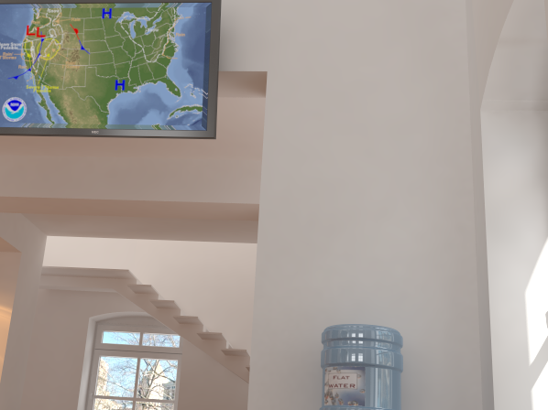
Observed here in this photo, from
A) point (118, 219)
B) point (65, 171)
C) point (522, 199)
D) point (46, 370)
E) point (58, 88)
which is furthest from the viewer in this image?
point (46, 370)

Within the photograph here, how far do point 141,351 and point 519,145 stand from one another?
7.87 metres

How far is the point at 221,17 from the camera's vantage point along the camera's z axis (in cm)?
479

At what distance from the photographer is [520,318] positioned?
382cm

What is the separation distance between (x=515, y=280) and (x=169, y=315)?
22.1 ft

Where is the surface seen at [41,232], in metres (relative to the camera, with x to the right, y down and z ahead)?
(-2.82, 0.34, 9.75)

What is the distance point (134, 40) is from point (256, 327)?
1746 mm

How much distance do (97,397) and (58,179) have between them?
4.60 meters

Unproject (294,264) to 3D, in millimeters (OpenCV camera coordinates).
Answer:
(105, 307, 4285)

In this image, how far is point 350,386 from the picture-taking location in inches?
144

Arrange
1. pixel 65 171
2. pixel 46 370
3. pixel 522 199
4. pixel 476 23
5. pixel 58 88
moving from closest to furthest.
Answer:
1. pixel 522 199
2. pixel 476 23
3. pixel 58 88
4. pixel 65 171
5. pixel 46 370

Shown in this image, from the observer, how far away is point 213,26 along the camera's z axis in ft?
14.8

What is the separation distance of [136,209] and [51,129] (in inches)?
111

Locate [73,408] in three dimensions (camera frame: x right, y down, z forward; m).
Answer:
(-2.58, 2.62, 10.47)

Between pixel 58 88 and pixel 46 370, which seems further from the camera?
pixel 46 370

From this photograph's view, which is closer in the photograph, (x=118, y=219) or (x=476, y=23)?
(x=476, y=23)

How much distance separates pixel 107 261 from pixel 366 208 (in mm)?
7284

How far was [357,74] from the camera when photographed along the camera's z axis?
15.1 ft

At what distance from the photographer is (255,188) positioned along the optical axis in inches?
277

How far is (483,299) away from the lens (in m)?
4.01

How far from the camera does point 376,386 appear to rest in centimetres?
365

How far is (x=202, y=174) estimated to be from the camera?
23.3ft

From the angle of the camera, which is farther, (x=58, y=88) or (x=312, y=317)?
(x=58, y=88)
